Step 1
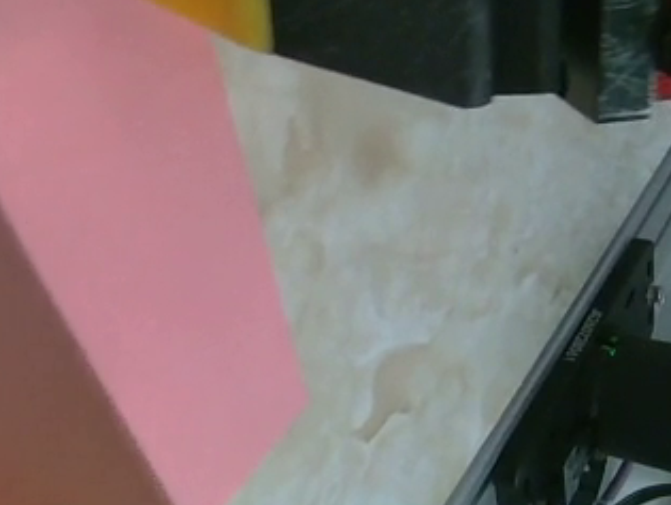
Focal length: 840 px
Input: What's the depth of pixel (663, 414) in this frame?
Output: ~39.1 centimetres.
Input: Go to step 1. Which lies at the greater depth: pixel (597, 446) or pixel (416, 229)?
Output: Pixel (597, 446).
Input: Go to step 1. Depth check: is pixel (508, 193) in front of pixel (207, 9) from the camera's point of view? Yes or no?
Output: No.
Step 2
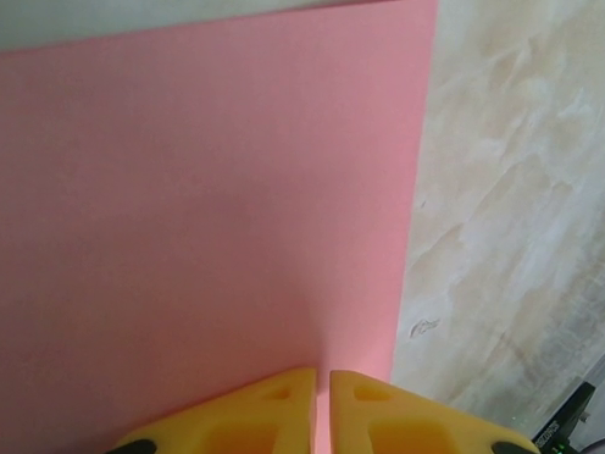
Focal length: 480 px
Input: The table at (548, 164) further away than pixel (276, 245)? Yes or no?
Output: Yes.
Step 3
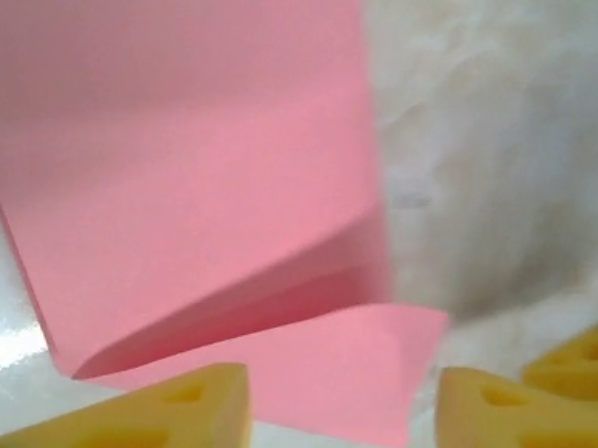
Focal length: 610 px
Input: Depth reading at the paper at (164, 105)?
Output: ~13.7 centimetres.
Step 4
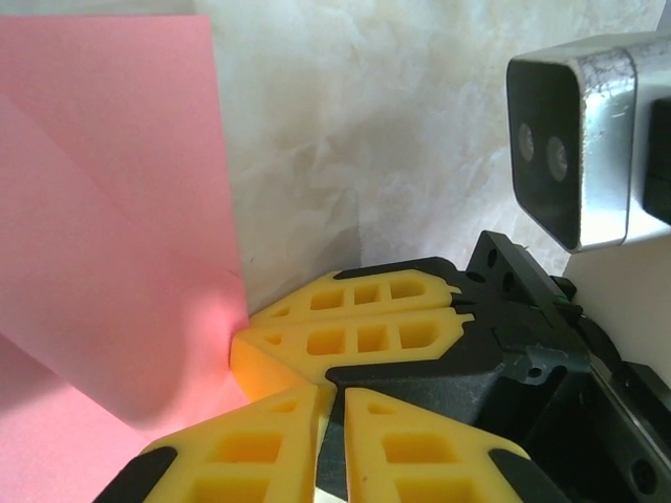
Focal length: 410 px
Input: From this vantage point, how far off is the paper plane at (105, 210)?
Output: ~8.1 centimetres.
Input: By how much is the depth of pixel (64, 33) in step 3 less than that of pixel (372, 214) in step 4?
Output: 2.9 centimetres.
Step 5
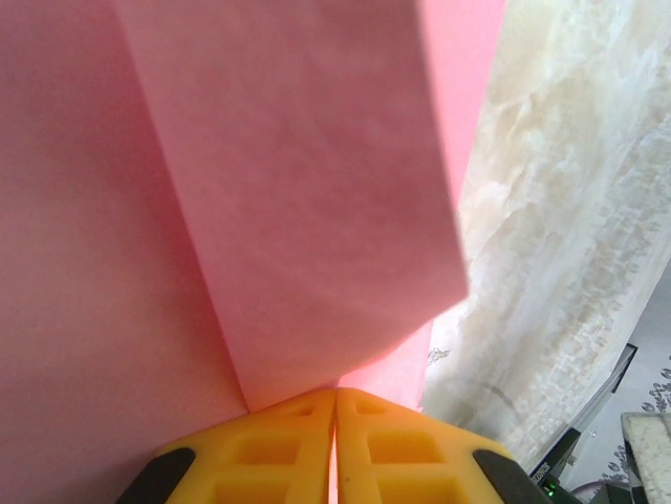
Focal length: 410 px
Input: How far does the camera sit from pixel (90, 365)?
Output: ~5.1 centimetres.
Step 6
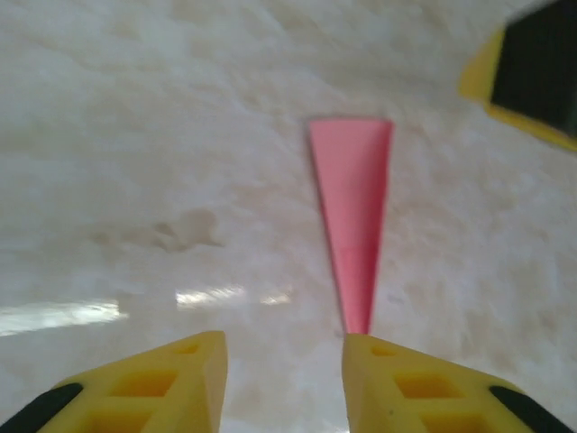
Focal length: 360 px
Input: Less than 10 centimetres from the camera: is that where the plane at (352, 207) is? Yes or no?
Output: No.
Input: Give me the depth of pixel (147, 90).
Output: ~23.7 centimetres.
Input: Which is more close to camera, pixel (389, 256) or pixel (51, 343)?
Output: Pixel (51, 343).
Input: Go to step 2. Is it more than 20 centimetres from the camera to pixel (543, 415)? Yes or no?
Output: Yes.
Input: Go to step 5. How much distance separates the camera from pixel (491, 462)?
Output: ~6.0 centimetres.
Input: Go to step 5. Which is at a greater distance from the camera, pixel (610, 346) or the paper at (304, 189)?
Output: Pixel (610, 346).
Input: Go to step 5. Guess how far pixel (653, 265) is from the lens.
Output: ~35.7 centimetres.
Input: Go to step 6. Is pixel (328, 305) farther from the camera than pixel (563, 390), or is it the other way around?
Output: Pixel (563, 390).
